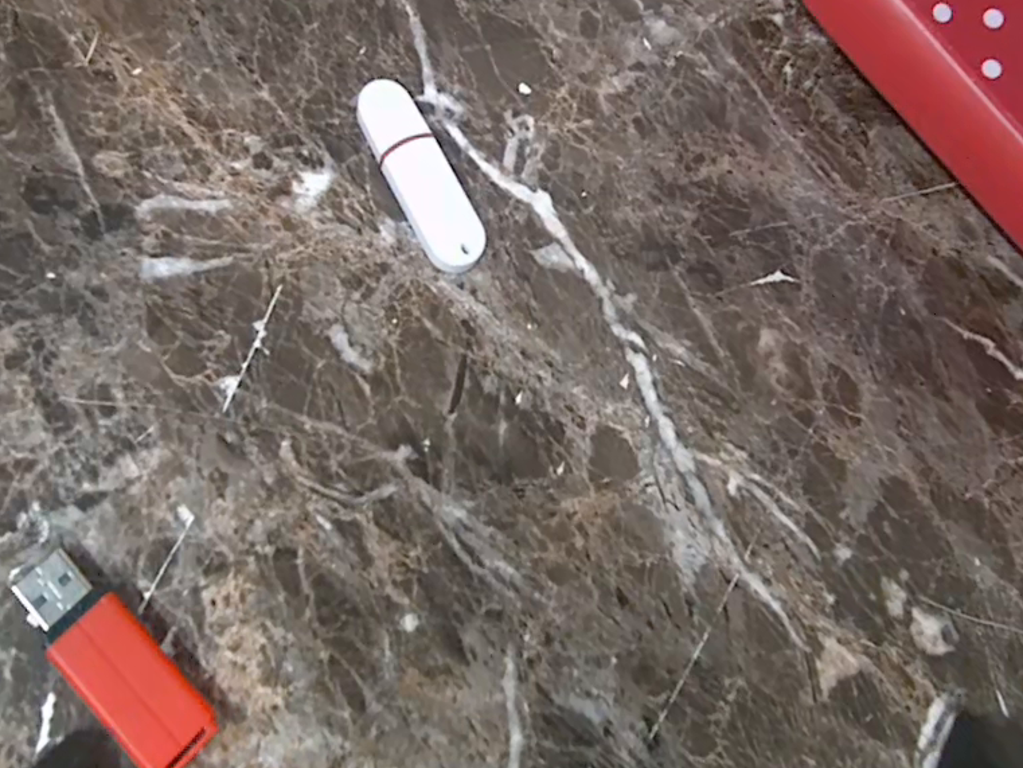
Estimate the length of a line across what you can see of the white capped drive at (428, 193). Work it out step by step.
Actual size ≈ 6.1 cm
Endpoints: (368, 82), (470, 268)
Size in pixels = √((470 − 368)² + (268 − 82)²) = 212 px
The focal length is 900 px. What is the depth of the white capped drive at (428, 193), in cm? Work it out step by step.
Depth = focal length × actual size ÷ size in pixels = 900 × 6.1 ÷ 212 = 25.9 cm
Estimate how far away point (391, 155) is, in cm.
26.5
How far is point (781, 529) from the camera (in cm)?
27.1
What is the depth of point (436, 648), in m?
0.230
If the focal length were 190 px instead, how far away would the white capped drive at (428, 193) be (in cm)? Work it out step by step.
Depth = focal length × actual size ÷ size in pixels = 190 × 6.1 ÷ 212 = 5.5 cm
